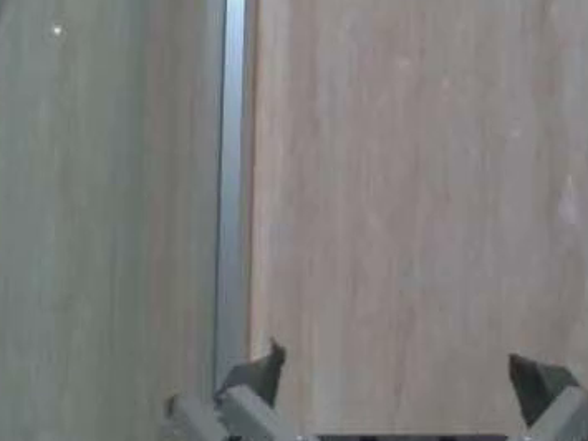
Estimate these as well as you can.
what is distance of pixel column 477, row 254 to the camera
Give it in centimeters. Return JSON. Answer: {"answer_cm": 58.8}
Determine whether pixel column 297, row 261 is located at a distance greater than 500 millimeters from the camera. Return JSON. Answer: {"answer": true}
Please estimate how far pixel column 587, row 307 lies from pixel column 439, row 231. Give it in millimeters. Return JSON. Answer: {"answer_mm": 176}
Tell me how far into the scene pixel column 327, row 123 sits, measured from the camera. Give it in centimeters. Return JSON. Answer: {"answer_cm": 63.9}
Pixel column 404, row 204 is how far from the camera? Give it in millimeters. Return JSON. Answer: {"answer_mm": 610}
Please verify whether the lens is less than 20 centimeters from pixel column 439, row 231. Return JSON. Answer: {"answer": false}
